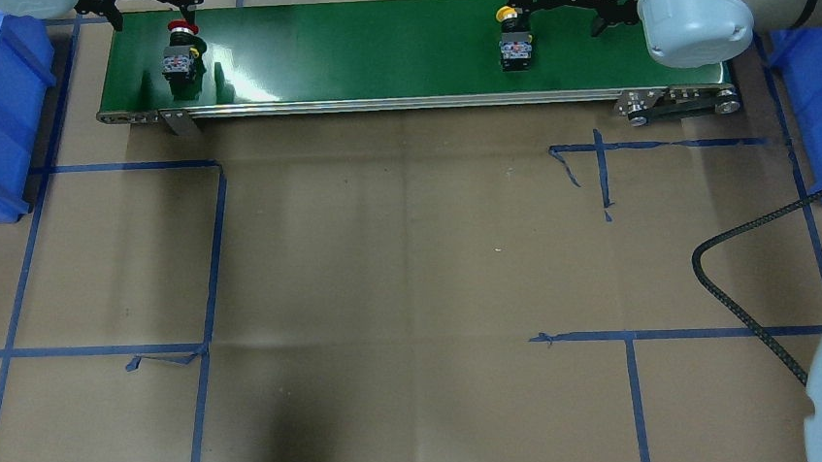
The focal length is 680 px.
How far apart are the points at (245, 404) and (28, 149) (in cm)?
44.8
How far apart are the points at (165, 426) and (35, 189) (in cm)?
36.1
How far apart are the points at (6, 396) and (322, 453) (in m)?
0.38
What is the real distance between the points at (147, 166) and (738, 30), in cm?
71.4
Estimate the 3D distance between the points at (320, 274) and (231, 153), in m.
0.21
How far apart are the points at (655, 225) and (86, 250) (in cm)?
71.0
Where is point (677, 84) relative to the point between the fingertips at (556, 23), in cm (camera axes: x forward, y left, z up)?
1.9, -15.3, -7.1
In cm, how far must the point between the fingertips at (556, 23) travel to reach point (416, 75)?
18.1
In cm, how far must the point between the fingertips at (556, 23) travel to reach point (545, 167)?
18.1
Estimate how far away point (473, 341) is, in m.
0.78
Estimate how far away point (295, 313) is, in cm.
80.4
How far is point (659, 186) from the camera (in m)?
0.85
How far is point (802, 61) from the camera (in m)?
0.85
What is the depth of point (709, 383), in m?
0.75
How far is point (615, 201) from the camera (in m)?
0.84
